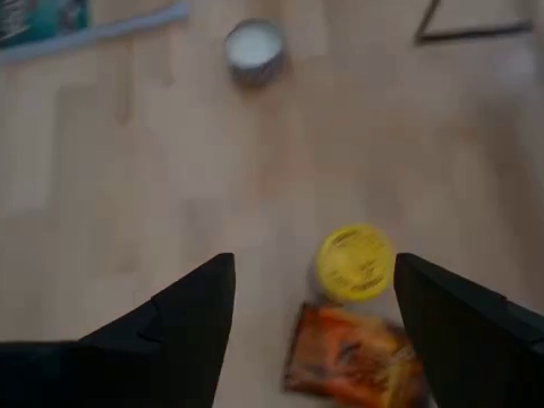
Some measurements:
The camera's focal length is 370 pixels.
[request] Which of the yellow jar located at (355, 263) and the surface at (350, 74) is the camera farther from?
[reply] The more distant is the surface at (350, 74).
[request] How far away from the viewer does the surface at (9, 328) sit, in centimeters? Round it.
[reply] 33 centimeters from the camera.
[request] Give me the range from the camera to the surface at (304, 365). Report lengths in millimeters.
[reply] Depth: 292 millimeters.
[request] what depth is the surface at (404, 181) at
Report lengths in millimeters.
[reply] Estimated at 354 millimeters.
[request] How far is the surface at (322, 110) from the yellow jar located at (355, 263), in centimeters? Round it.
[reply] That's roughly 20 centimeters.
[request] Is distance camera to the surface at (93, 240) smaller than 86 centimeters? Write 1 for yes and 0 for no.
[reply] 1
